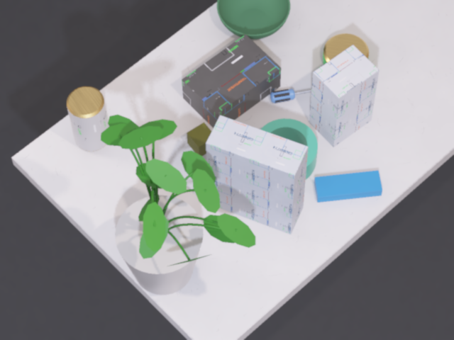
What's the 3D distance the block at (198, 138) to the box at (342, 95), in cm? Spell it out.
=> Twenty-eight centimetres.
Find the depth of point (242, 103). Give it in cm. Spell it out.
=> Two hundred thirty-seven centimetres.
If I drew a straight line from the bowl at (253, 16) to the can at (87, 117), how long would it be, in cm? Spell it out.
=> Forty-three centimetres.
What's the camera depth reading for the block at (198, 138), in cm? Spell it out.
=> Two hundred thirty-four centimetres.
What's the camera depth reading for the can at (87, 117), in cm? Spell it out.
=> Two hundred twenty-seven centimetres.
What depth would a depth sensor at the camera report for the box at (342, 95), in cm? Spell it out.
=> Two hundred twenty-three centimetres.
